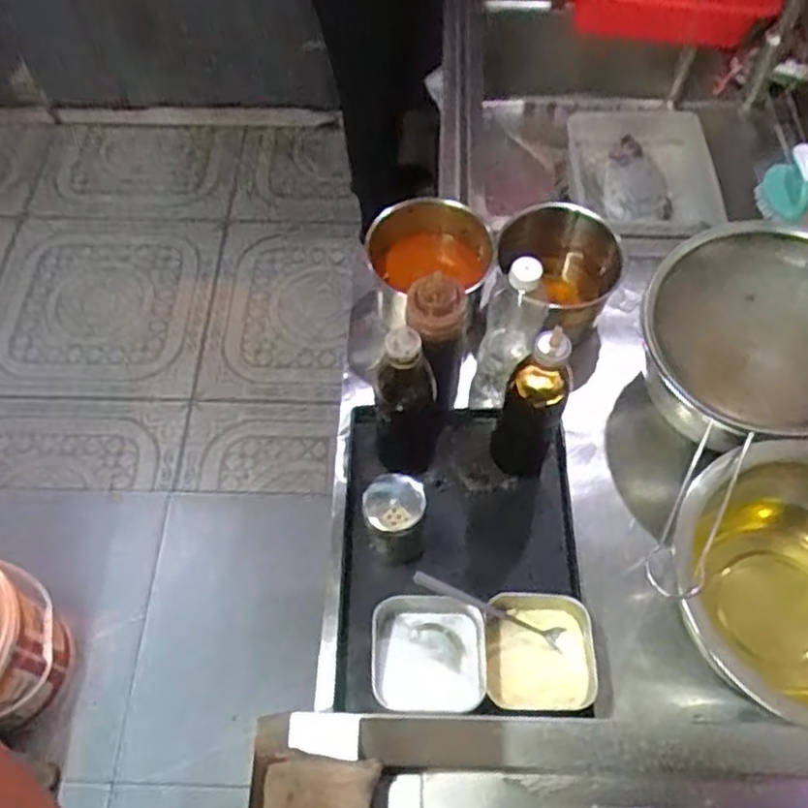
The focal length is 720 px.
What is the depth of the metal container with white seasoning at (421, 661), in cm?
71.7
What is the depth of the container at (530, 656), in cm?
72.0
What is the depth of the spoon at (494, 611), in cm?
72.1
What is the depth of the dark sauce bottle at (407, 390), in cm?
75.0
